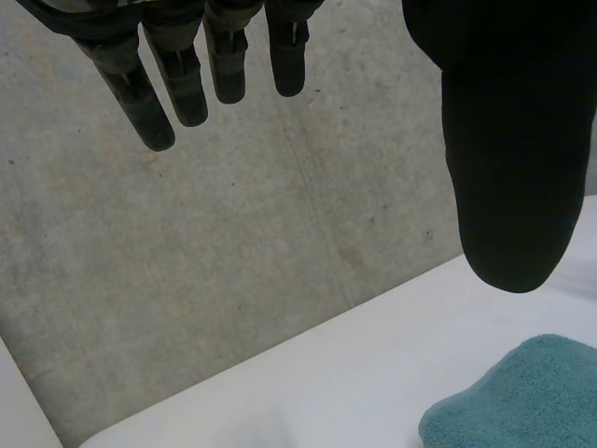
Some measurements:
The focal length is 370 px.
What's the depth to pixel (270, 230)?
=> Around 68.5 cm.
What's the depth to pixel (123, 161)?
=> Around 60.6 cm.
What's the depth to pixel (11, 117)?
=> Around 55.7 cm.
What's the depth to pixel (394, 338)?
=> Around 60.7 cm.
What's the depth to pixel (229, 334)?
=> Around 68.3 cm.
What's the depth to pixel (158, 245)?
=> Around 63.4 cm.
